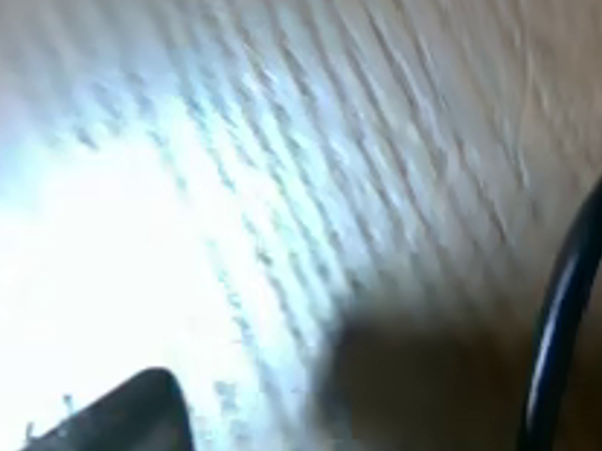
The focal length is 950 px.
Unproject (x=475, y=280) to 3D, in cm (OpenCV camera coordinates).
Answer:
(2.1, 0.7, 11.4)

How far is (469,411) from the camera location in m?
0.12

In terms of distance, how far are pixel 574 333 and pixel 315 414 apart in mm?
34

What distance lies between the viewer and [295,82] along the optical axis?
4.73 inches

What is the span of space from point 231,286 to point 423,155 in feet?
0.10

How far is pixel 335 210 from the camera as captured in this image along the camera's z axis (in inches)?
4.71

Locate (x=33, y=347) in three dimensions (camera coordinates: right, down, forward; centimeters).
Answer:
(-3.3, 1.5, 13.5)

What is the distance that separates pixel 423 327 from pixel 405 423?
0.01 m

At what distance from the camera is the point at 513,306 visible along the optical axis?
113 mm

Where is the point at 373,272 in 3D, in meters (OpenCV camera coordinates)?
(0.009, 0.006, 0.119)

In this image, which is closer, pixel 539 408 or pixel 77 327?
pixel 539 408

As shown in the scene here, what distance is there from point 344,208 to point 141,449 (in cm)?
3.9

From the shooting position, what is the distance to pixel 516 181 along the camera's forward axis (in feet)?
0.37

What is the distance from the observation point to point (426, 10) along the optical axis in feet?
0.37

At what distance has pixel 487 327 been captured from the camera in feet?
0.38

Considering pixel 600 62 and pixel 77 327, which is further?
pixel 77 327

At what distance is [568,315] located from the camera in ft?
0.36

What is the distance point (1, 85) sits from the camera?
134mm
